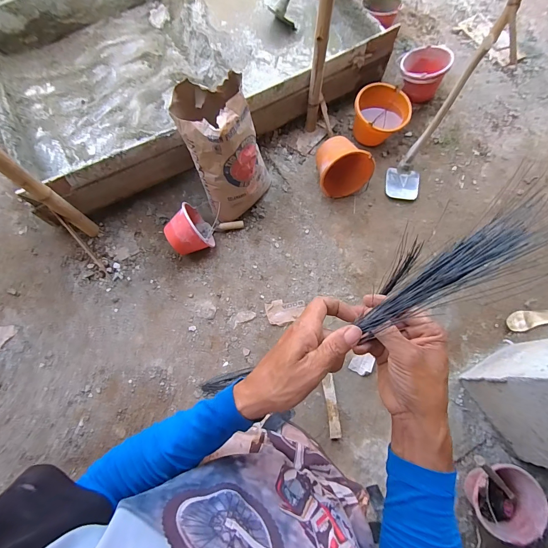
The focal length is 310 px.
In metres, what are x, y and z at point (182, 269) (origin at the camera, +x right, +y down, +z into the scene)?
(-0.462, -0.021, 1.539)

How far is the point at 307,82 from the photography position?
1.549 m

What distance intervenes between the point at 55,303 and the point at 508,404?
1960 millimetres

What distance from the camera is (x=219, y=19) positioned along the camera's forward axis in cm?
193.5

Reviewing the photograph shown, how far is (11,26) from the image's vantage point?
68.10 inches

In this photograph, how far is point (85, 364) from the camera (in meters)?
1.406

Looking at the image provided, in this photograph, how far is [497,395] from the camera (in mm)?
1176

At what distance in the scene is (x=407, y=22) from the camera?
210.4cm

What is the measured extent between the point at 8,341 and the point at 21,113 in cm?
122.8

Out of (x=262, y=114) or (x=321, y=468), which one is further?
(x=262, y=114)

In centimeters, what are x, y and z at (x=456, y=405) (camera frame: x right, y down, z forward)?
(75.4, 54.7, 133.0)

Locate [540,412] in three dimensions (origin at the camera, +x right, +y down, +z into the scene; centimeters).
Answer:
(83.5, 43.8, 102.2)

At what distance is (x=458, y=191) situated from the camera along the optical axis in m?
1.692

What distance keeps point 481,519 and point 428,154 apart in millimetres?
1639

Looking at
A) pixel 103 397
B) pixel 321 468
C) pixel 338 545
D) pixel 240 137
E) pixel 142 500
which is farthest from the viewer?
pixel 103 397

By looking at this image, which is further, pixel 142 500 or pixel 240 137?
pixel 240 137

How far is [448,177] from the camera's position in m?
1.715

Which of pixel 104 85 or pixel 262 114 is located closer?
pixel 262 114

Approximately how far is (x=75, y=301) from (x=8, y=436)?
666mm

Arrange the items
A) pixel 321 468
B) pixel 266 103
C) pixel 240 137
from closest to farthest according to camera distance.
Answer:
1. pixel 321 468
2. pixel 240 137
3. pixel 266 103

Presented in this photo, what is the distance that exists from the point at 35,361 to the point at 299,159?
1.657 meters

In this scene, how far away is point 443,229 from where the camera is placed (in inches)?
63.11

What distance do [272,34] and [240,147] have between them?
1156mm
